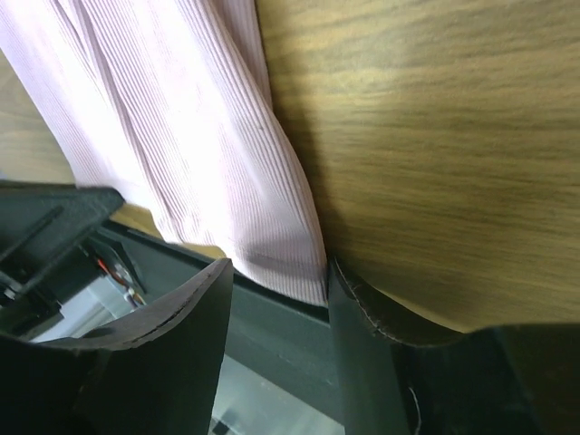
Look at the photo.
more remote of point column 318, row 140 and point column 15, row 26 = point column 15, row 26
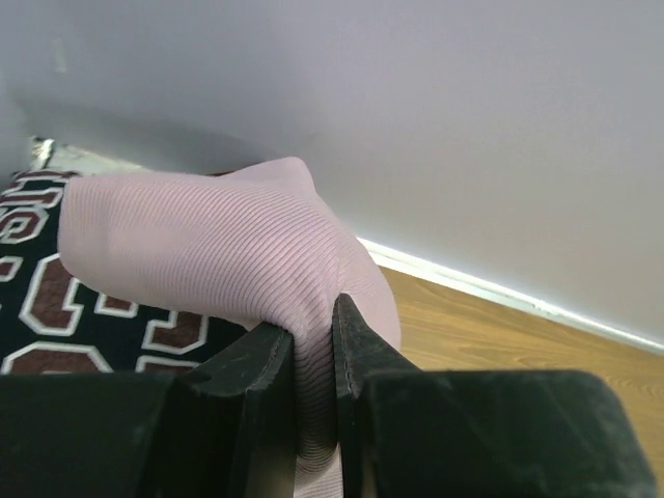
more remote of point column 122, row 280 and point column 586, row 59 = point column 586, row 59
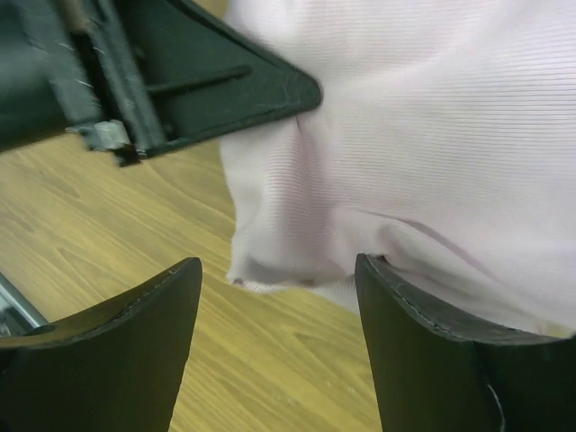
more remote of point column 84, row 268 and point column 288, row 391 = point column 84, row 268
